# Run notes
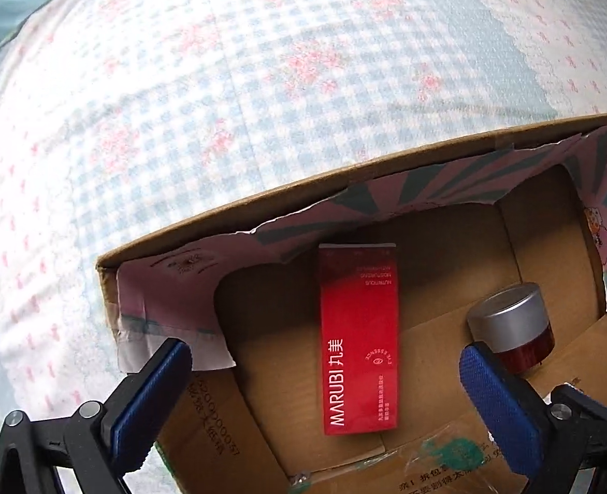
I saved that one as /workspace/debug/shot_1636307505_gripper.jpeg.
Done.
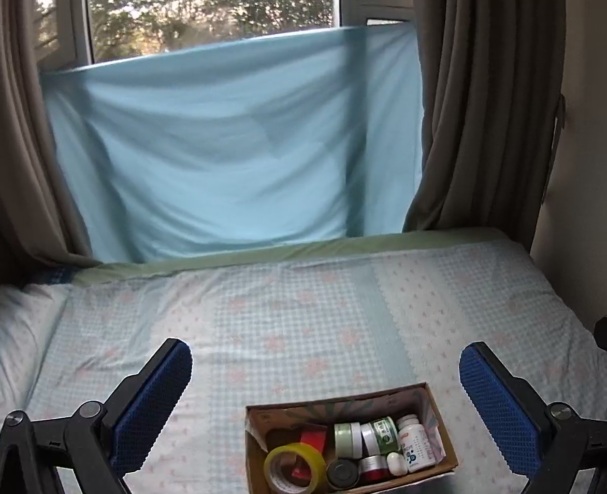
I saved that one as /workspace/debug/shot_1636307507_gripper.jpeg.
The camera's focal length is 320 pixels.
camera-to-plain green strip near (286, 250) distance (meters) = 0.95
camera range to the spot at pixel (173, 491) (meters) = 0.42
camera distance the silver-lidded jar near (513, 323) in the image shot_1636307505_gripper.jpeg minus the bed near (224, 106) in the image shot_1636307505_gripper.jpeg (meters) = -0.07
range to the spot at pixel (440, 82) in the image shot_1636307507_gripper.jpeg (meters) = 0.72
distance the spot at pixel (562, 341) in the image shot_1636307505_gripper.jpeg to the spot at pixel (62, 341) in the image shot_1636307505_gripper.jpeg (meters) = 0.41
